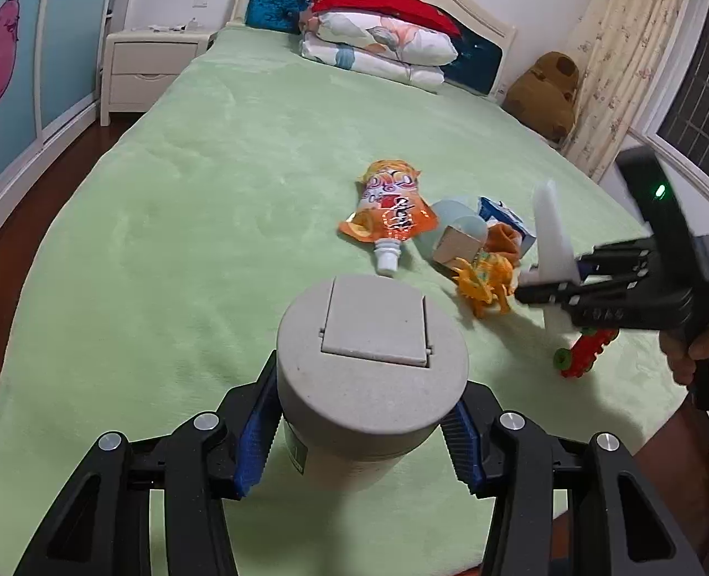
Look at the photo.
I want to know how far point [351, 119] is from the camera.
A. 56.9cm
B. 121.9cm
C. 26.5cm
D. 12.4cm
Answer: A.
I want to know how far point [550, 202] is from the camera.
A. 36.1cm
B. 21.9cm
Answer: B.
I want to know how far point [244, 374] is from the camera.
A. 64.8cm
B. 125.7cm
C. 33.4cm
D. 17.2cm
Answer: D.
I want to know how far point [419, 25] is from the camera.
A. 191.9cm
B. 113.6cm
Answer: B.
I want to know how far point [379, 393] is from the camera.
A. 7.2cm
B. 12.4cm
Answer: A.
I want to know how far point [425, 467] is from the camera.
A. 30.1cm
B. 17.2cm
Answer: B.
